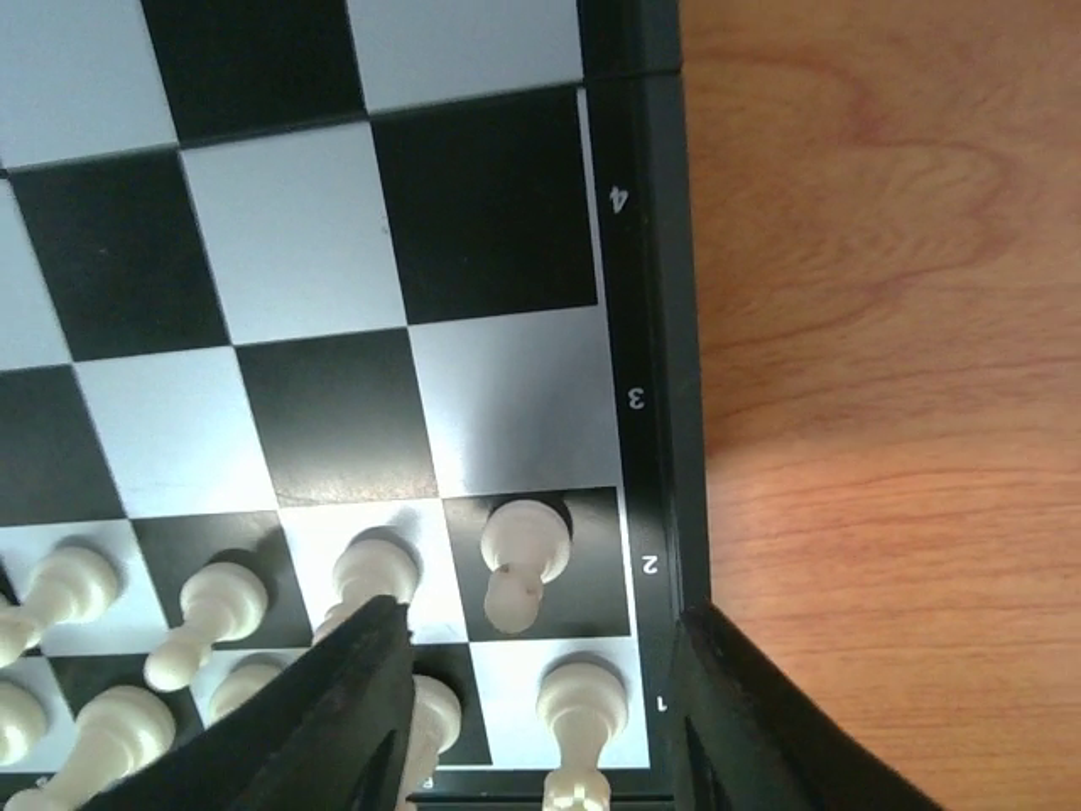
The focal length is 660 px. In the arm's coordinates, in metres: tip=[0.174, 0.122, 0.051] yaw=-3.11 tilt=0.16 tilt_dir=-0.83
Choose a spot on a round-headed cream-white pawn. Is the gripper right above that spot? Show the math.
Round-headed cream-white pawn: at (527, 536)
Where the gripper would land: (560, 573)
Gap right in the image ≈ -0.006 m
Gap up in the image ≈ 0.005 m
Image right, in the arm's axes = (cos(yaw), sin(yaw)) = (cos(-3.11), sin(-3.11)) = (-1.000, -0.032)
Image up, in the arm's axes = (-sin(yaw), cos(yaw)) = (0.032, -1.000)
Move = gap right · image right + gap up · image up = -0.006 · (-1.000, -0.032) + 0.005 · (0.032, -1.000) = (0.006, -0.005) m
New position = tip + move = (0.174, 0.122) + (0.006, -0.005) = (0.180, 0.117) m
Distance to move = √(0.006² + (-0.005)²) = 0.008 m
Lined up (within 0.02 m)? 0.008 < 0.02, so yes
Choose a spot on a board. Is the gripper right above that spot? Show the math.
Board: at (347, 261)
Where the gripper would land: (560, 573)
Gap right in the image ≈ -0.035 m
Gap up in the image ≈ 0.051 m
Image right, in the arm's axes = (cos(yaw), sin(yaw)) = (cos(-3.11), sin(-3.11)) = (-1.000, -0.032)
Image up, in the arm's axes = (-sin(yaw), cos(yaw)) = (0.032, -1.000)
Move = gap right · image right + gap up · image up = -0.035 · (-1.000, -0.032) + 0.051 · (0.032, -1.000) = (0.037, -0.050) m
New position = tip + move = (0.174, 0.122) + (0.037, -0.050) = (0.211, 0.072) m
Distance to move = √(0.037² + (-0.050)²) = 0.062 m
Lined up (within 0.02 m)? 0.062 ≥ 0.02, so no
